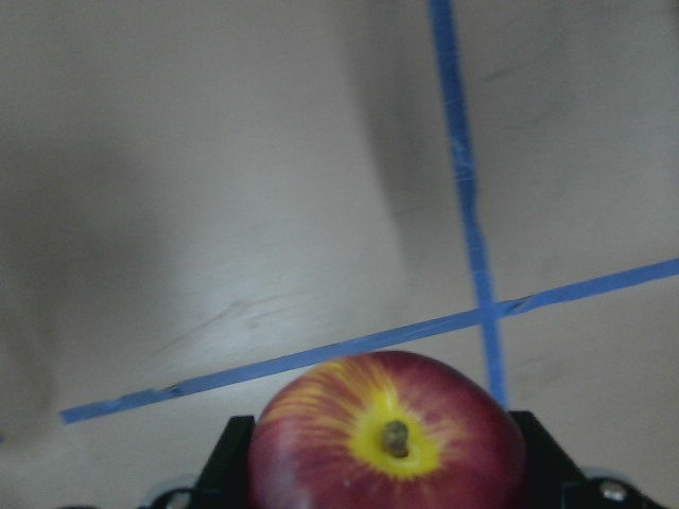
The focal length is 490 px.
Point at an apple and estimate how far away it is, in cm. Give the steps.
Position in the image: (376, 429)
Edge pixels: (255, 429), (518, 429)
Apparent span = 518 − 255 = 263 px
True span ≈ 7.1 cm
Distance = focal length × true span / apparent span = 490 × 7.1 / 263 = 13.2 cm
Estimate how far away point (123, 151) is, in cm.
22.8
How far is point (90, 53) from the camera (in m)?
0.21
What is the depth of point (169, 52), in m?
0.21
